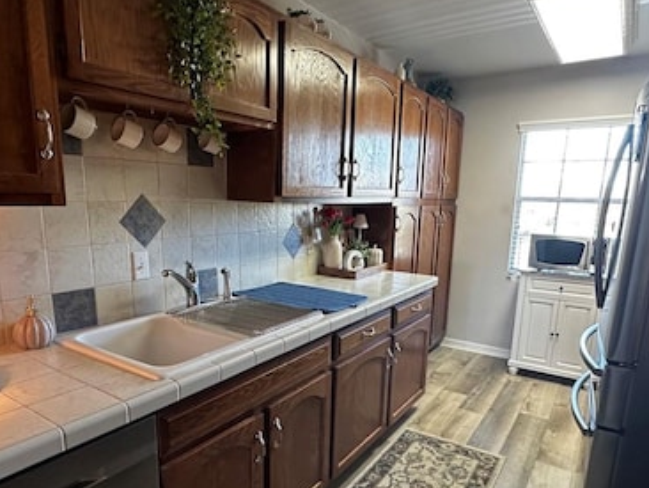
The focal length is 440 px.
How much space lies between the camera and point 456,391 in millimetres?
3217

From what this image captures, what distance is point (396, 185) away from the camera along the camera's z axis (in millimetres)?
2909

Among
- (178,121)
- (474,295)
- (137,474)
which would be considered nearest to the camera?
(137,474)

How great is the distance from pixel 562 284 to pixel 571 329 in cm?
34

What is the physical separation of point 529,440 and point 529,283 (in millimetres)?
1319

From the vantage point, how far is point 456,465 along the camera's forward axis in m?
2.26

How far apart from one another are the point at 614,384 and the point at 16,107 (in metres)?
1.94

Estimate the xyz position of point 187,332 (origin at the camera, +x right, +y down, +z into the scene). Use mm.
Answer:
(-533, 351, 1662)

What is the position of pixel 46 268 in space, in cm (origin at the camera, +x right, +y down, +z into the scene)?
(-93, 9, 145)

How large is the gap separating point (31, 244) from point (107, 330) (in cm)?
38

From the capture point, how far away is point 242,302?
6.55 ft

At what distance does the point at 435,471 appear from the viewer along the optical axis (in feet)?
7.25

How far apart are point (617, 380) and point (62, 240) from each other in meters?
1.94

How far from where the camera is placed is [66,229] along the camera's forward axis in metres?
1.50

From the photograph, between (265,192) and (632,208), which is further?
(265,192)

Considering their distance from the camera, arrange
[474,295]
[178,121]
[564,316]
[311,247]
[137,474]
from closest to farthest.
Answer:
[137,474] < [178,121] < [311,247] < [564,316] < [474,295]

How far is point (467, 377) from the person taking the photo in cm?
349

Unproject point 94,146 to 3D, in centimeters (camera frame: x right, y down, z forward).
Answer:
(-80, -33, 156)

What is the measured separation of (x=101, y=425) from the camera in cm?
94

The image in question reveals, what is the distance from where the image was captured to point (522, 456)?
2.38 m

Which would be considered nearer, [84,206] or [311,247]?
[84,206]

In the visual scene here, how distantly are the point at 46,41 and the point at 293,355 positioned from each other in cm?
116
